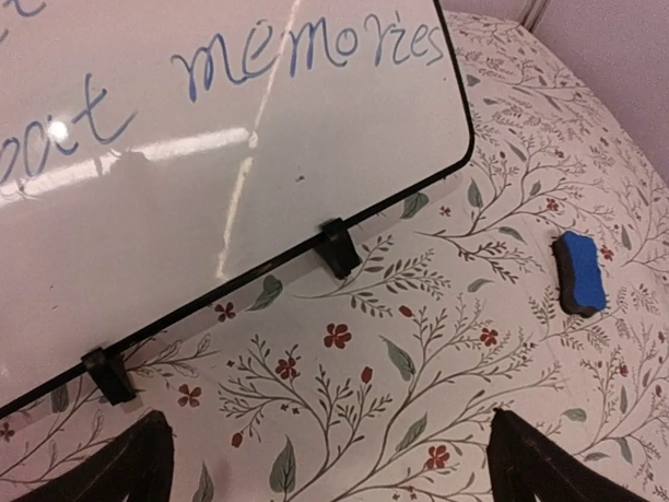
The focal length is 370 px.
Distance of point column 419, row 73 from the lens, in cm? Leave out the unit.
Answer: 23.2
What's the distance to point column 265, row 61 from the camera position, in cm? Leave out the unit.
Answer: 17.9
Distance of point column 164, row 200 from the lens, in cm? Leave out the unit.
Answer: 16.8
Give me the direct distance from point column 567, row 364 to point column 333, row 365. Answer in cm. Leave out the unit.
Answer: 17.6
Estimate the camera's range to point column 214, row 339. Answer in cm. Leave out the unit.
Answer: 20.5
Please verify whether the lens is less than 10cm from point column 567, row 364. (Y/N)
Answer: N
